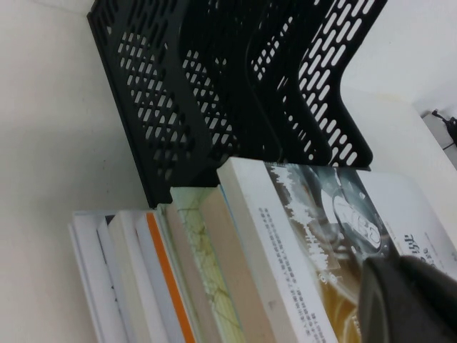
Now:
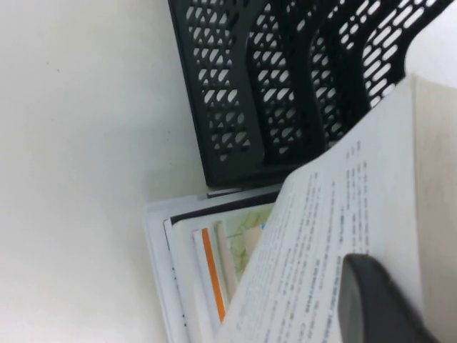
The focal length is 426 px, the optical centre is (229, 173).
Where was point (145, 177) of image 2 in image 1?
[75, 203]
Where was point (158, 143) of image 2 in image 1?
[91, 170]
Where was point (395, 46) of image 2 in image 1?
[327, 86]
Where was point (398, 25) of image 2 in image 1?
[326, 66]
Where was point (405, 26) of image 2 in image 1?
[333, 64]
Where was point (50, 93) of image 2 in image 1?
out of view
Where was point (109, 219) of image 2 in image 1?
[26, 247]
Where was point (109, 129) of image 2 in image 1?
[30, 151]
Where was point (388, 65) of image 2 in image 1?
[325, 105]
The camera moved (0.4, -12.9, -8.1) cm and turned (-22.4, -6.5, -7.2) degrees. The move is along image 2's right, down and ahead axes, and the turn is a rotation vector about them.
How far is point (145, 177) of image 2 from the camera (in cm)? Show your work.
Same point in image 1: (75, 203)
Lens distortion: small
Without the rotation = (75, 203) rotated by (22.4, 6.5, 7.2) degrees = (129, 16)
Shift in y = 16 - 177 = -161 px
Pixels from centre = 16 - 173 = -157 px
Depth = (focal length · move down - pixels from centre · move ahead) / shift = (426 · (-12.9) - (-157) · (-8.1)) / (-161) = (-5495.4 - 1271.7) / (-161) = -6767.1 / (-161) = 42.0 cm
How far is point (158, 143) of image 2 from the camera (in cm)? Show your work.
Same point in image 1: (91, 170)
Lens distortion: small
Without the rotation = (91, 170) rotated by (22.4, 6.5, 7.2) degrees = (146, -19)
Shift in y = -19 - 143 = -162 px
Pixels from centre = -19 - 173 = -192 px
Depth = (focal length · move down - pixels from centre · move ahead) / shift = (426 · (-12.9) - (-192) · (-8.1)) / (-162) = (-5495.4 - 1555.2) / (-162) = -7050.6 / (-162) = 43.5 cm
